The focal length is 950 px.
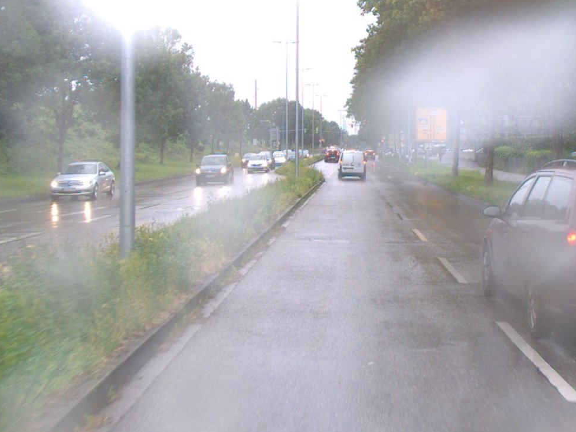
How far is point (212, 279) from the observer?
10.7 metres

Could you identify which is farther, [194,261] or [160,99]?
[160,99]

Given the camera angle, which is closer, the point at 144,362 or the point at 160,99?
the point at 144,362

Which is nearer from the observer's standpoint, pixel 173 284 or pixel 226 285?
pixel 173 284

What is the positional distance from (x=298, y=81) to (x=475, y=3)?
18.5 meters

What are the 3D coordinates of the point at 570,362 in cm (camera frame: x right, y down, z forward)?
(209, 104, 699)

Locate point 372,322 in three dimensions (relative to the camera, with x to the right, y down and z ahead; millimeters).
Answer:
(781, 935, 8841)

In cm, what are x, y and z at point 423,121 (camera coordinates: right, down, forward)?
(1118, -746, 7788)

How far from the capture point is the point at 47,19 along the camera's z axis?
40.7 meters

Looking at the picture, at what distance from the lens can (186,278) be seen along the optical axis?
9.66 m

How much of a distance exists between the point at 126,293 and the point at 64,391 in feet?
8.87

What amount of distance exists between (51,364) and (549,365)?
151 inches

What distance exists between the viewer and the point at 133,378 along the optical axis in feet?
21.5

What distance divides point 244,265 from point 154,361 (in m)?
6.01

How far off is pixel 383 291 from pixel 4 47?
116ft

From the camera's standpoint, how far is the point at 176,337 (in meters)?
7.97

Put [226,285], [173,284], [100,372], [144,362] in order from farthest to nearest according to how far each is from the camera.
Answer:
[226,285] → [173,284] → [144,362] → [100,372]

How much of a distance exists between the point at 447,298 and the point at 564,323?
3.07 metres

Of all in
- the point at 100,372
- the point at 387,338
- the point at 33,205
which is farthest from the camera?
the point at 33,205

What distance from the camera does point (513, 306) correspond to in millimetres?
8714

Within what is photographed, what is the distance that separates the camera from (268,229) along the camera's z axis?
17.7 metres

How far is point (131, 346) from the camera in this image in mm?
7037

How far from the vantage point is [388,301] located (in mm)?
10119
